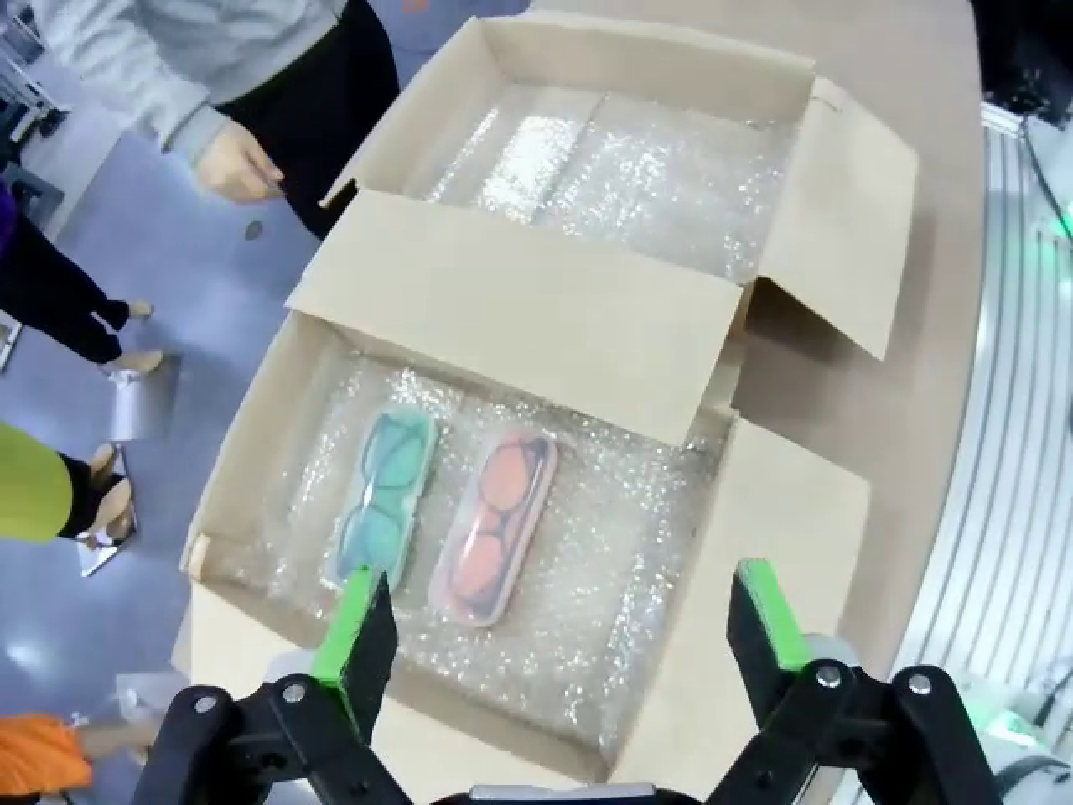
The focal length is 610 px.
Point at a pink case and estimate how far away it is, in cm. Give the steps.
Location: (490, 535)
Edge pixels: (458, 620), (530, 429)
Size in the image = sqrt((530 - 458)**2 + (620 - 429)**2) = 204 px
True size ~ 16.9 cm
Distance from the camera = focal length * true size / size in the image = 610 * 16.9 / 204 = 50.5 cm
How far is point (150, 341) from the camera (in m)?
1.869
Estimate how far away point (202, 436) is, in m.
1.680
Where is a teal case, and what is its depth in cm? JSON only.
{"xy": [399, 443], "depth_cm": 52.2}
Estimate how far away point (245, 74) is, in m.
0.726
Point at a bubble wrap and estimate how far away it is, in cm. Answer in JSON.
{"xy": [564, 663], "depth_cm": 44.3}
